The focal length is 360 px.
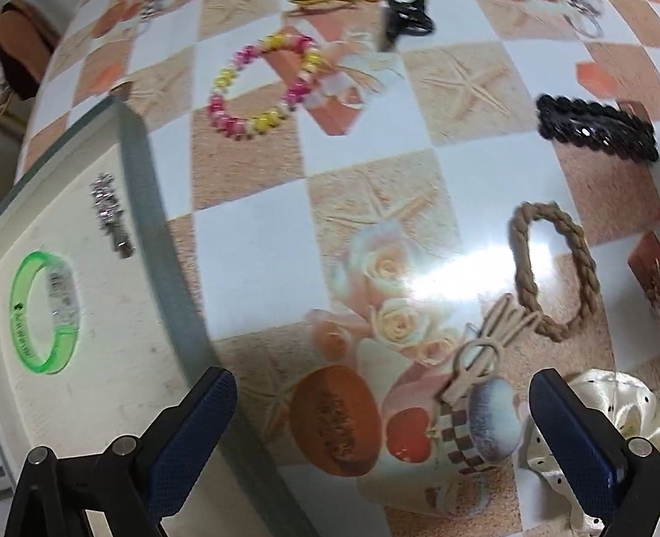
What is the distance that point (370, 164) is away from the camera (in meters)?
0.163

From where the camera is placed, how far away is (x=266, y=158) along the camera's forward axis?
0.174 m

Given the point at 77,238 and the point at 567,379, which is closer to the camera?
the point at 567,379

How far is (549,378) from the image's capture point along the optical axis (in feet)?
0.285

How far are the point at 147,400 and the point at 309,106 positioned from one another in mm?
175

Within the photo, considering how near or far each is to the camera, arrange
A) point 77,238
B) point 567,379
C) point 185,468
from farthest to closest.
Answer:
point 77,238
point 567,379
point 185,468

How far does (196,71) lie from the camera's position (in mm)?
195

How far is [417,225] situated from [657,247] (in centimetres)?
13.5

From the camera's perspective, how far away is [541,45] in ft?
0.517

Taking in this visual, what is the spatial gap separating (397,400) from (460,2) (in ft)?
0.775

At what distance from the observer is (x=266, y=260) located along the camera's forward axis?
165 millimetres

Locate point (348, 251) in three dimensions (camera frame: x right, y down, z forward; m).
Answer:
(0.008, -0.008, 0.159)

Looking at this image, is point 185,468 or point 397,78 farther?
point 397,78

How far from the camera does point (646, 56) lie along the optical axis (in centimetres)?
14.2

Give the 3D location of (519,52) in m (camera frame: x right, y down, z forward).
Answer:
(0.106, -0.128, 0.159)

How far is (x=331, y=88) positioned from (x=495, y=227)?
11.2 centimetres

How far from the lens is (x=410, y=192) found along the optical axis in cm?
15.8

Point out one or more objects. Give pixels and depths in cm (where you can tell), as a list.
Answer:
- small sparkly silver clip (110,214): 18.1 cm
- braided tan rope hair tie (552,272)
- pink-and-yellow beaded bracelet (263,87)
- cream polka-dot satin scrunchie (633,423): 9.8 cm
- black beaded rectangular hair clip (598,133): 14.0 cm
- glossy checkered tablecloth (263,243): 16.7 cm
